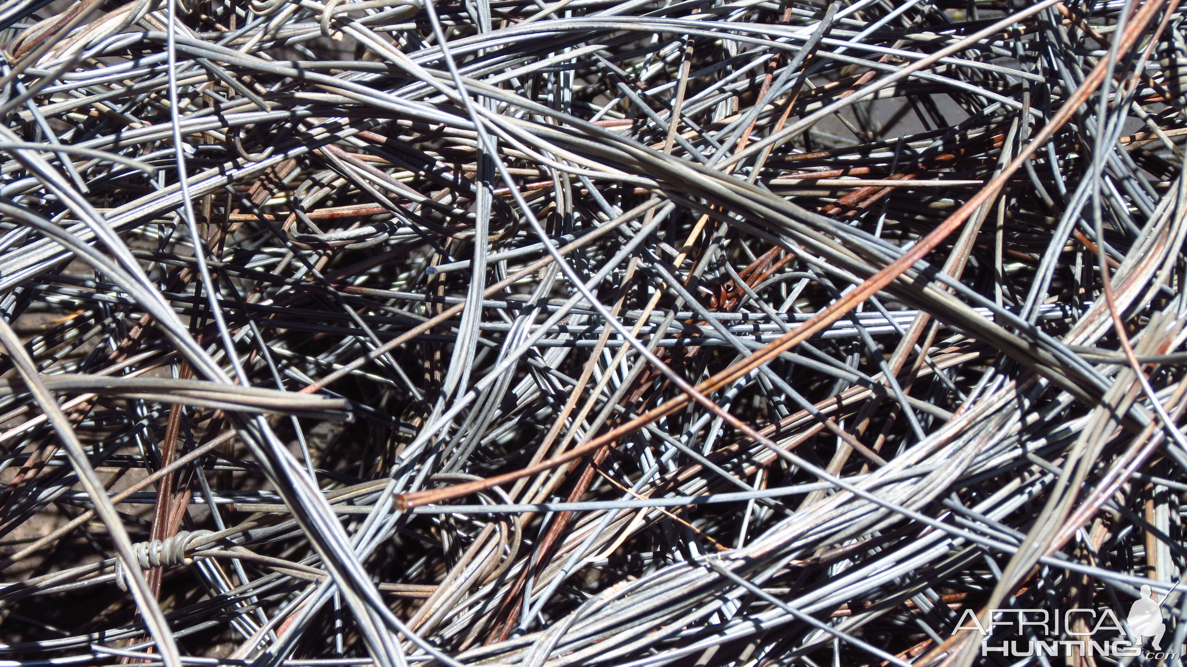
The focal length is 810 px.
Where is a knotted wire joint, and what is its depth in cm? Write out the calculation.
Location: (160, 553)
Endpoints: (115, 575), (210, 532)
Size in the image = √((210 − 115)² + (575 − 532)²) = 104 px
True size ≈ 4.3 cm
Depth = focal length × true size / size in the image = 810 × 4.3 / 104 = 33.5 cm
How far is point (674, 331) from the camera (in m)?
0.41
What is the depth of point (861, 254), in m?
0.31
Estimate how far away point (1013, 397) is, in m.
0.33
